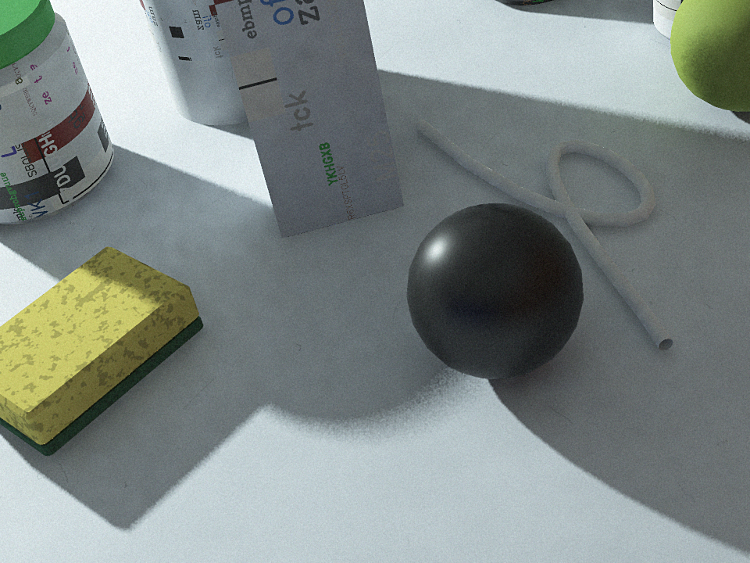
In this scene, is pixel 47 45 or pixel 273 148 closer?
pixel 273 148

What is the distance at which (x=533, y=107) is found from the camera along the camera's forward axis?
0.601 m

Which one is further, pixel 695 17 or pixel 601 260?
pixel 695 17

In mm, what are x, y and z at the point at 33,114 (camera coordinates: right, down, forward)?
(-160, -78, 563)

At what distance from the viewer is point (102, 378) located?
48.2 centimetres

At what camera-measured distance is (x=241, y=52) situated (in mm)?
492

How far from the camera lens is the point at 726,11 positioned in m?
0.528

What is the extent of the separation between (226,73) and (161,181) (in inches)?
2.57

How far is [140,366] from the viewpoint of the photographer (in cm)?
49.8

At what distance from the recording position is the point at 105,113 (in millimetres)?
669

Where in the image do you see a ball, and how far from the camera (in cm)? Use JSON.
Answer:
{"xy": [494, 291], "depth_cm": 42.1}

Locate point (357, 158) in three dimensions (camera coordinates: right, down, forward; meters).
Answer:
(-0.008, -0.055, 0.536)

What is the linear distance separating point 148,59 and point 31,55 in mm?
156

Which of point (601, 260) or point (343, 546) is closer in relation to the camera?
point (343, 546)

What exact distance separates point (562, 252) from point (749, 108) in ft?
0.559

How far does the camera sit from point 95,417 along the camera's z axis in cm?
48.6

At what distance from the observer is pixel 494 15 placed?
67.6cm

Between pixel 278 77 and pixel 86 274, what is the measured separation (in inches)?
4.71
